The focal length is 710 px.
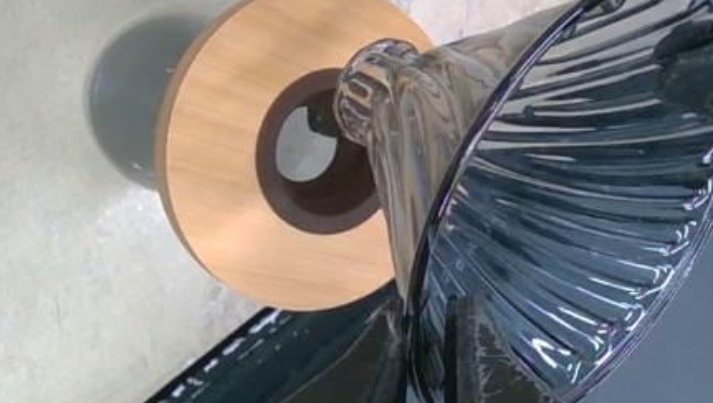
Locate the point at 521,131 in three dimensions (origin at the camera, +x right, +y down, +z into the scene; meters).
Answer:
(0.042, -0.018, 0.173)

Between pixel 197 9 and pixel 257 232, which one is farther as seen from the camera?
pixel 197 9

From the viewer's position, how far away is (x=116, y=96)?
36.3 cm

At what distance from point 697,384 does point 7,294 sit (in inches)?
25.61

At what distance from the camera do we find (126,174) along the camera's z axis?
37.3cm

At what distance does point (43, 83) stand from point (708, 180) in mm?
290

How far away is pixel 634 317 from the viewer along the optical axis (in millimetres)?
183

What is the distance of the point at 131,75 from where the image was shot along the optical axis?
0.36 meters

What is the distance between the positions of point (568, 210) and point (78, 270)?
0.879 ft

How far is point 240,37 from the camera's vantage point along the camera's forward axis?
0.781 ft

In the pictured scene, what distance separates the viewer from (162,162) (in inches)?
9.27

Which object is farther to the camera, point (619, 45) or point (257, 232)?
point (257, 232)

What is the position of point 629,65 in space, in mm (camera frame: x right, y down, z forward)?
(66, -33, 163)

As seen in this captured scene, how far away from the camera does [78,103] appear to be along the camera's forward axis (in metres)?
0.35

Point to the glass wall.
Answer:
[578, 200]

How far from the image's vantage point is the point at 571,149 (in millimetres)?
176

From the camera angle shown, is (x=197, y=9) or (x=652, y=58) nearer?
(x=652, y=58)

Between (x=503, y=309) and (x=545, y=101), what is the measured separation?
52mm

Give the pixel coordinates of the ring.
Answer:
[222, 217]
